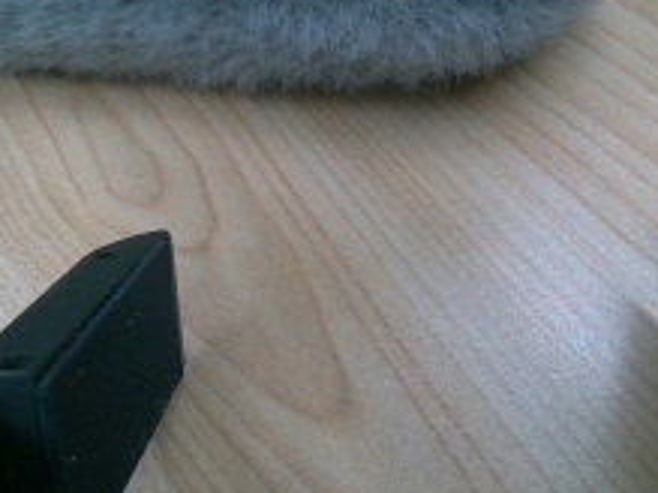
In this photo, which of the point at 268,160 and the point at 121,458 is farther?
the point at 268,160

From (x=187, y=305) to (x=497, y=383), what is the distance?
0.051 meters

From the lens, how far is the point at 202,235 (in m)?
0.114

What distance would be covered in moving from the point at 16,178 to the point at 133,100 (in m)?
0.026

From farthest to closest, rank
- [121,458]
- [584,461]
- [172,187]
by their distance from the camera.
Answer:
[172,187] > [584,461] > [121,458]

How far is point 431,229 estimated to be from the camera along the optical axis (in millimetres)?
112

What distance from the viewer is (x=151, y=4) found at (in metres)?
0.106

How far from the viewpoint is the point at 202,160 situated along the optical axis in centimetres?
12.2

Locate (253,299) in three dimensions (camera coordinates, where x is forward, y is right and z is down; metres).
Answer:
(0.108, -0.012, 0.008)

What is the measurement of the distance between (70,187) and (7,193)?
0.44 inches

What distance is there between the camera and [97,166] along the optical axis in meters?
0.122

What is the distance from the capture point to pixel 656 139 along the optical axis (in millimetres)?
118

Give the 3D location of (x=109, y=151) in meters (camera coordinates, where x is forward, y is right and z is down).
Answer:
(0.124, -0.041, -0.018)

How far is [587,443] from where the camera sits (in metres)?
0.095

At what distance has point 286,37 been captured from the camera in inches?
4.12

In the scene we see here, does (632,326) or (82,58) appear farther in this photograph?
(82,58)

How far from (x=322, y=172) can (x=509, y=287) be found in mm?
39

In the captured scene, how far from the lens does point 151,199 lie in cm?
11.8

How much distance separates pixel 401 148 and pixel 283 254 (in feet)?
0.097

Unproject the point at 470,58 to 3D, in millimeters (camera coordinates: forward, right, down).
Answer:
(105, 23, -31)

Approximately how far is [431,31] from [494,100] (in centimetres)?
2.9

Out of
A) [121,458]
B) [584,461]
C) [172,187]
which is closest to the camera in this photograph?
[121,458]
